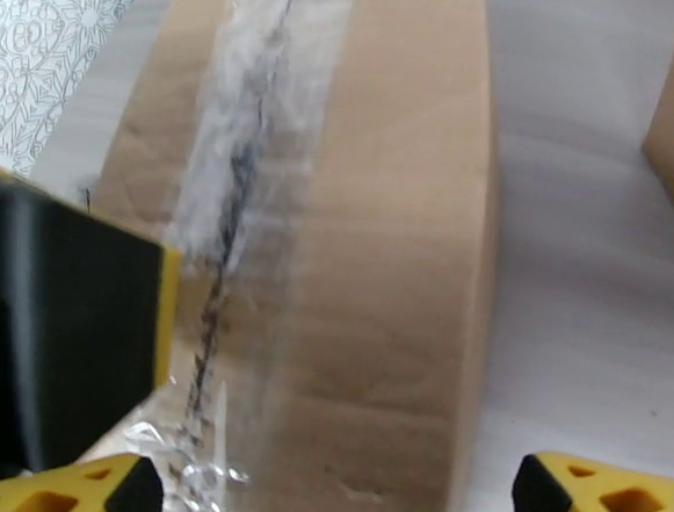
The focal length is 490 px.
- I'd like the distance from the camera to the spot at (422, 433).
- 0.102 m.
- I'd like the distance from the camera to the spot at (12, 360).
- 0.068 m.
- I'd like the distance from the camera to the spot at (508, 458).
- 0.231 m.
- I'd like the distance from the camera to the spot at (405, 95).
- 0.130 m.
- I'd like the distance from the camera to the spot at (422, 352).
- 0.108 m.
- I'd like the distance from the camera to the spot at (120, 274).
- 0.086 m.
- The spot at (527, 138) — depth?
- 0.284 m.
